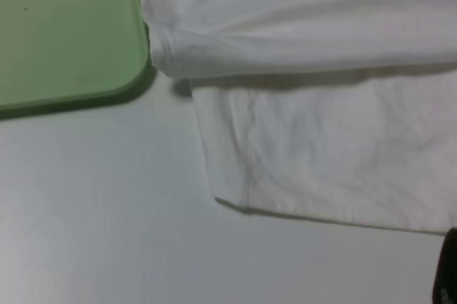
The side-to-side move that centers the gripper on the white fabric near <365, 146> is 110 mm to the right.
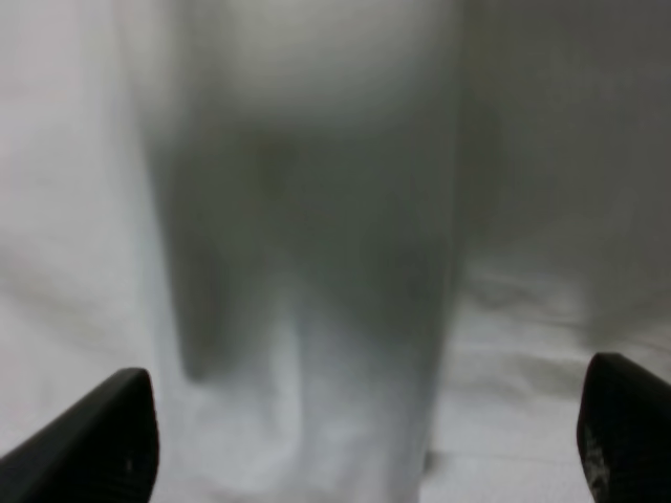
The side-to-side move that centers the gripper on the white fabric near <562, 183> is 31 mm to the right.
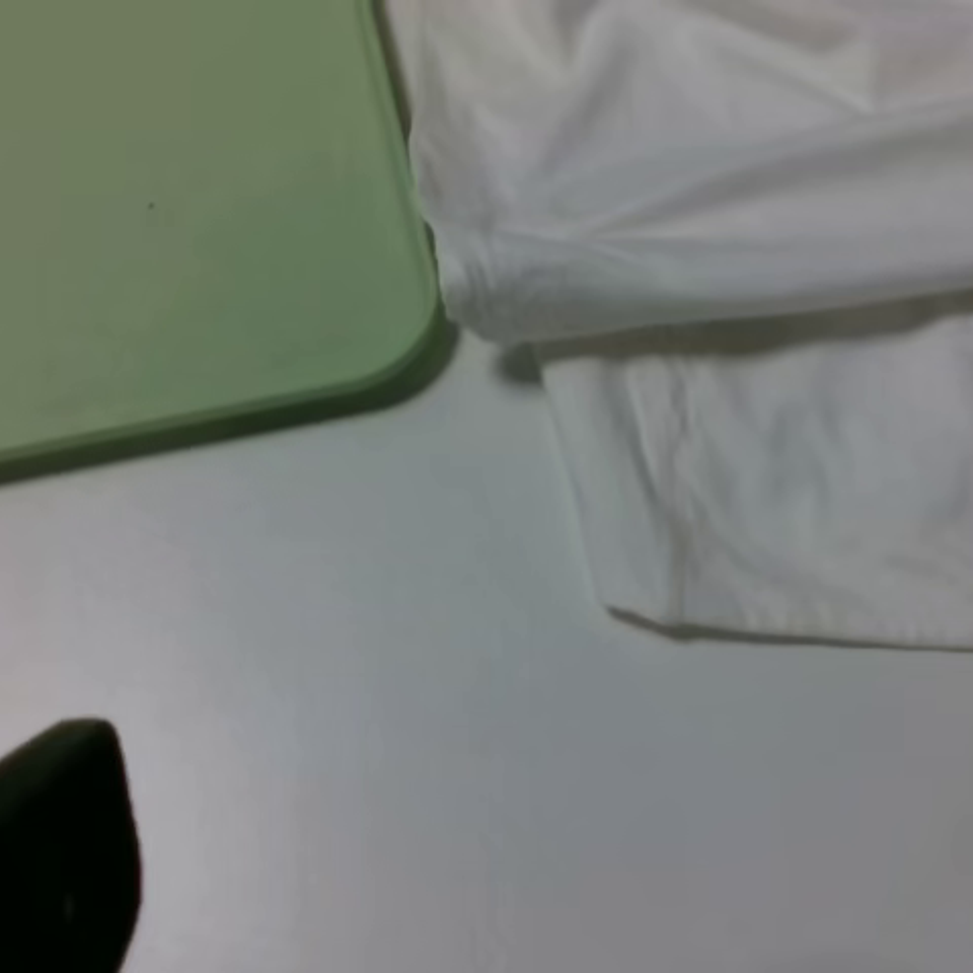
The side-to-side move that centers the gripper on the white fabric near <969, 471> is 106 mm to the right.
